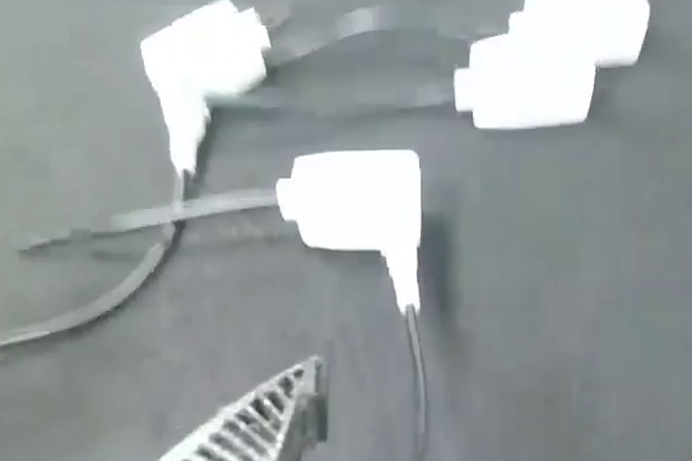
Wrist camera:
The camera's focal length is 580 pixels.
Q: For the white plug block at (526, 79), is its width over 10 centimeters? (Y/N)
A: N
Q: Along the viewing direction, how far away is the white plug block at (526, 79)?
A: 233 millimeters
